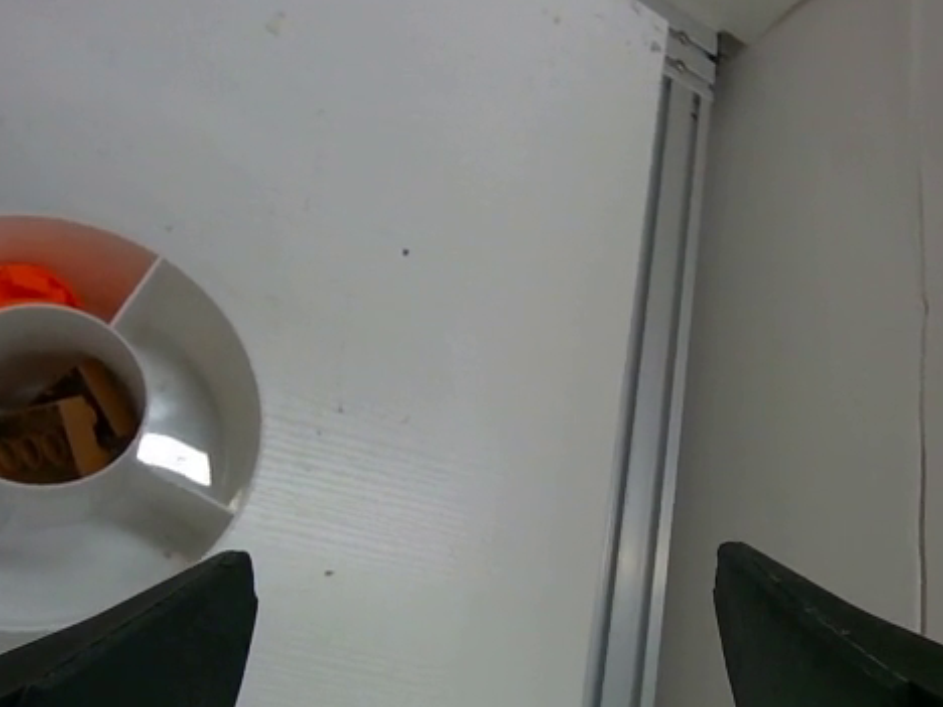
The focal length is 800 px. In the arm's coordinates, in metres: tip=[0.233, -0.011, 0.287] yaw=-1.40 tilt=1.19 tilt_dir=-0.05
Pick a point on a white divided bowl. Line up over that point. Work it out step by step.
White divided bowl: pixel (39, 556)
Going straight down, the gripper lands at: (232, 633)
Error right in the picture ≈ -0.084 m
Error up in the picture ≈ 0.030 m
Picture right, in the arm's axes = (cos(yaw), sin(yaw)) = (cos(-1.40), sin(-1.40)) = (0.170, -0.985)
Picture up, in the arm's axes = (-sin(yaw), cos(yaw)) = (0.985, 0.170)
Move = error right × picture right + error up × picture up = -0.084 × (0.170, -0.985) + 0.030 × (0.985, 0.170) = (0.015, 0.088) m
Goal = tip + move = (0.233, -0.011) + (0.015, 0.088) = (0.248, 0.077) m
Length of the move = √(0.015² + 0.088²) = 0.089 m
Lined up already (within 0.02 m)? 0.089 ≥ 0.02, so no
